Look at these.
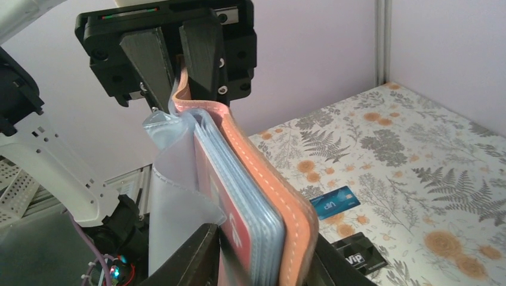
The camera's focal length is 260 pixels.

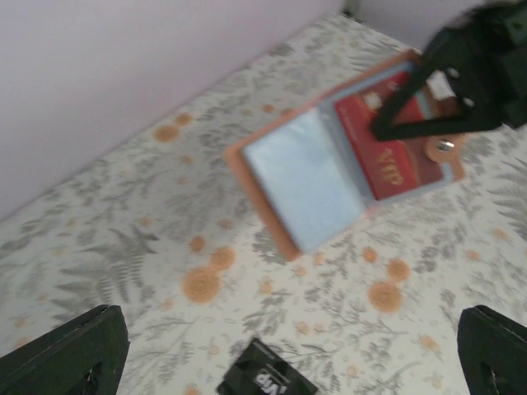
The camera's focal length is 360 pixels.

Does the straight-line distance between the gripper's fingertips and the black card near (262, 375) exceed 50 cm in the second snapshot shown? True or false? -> False.
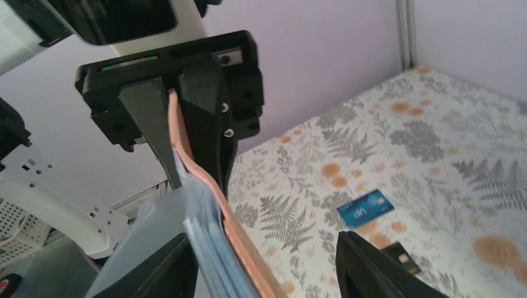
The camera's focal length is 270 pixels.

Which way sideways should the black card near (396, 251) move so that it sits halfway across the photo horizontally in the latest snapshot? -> Left.
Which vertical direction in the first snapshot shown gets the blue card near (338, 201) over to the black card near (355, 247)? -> Down.
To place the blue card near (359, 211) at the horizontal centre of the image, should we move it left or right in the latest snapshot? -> Left.
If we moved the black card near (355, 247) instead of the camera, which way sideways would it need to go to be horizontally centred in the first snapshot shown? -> Left.
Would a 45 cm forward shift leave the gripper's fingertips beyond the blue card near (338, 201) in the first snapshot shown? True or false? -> True.
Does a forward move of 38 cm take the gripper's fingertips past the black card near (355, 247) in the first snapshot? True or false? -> True.
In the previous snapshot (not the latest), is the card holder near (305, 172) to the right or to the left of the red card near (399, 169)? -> Left.
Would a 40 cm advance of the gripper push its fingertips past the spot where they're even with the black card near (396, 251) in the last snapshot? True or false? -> True.
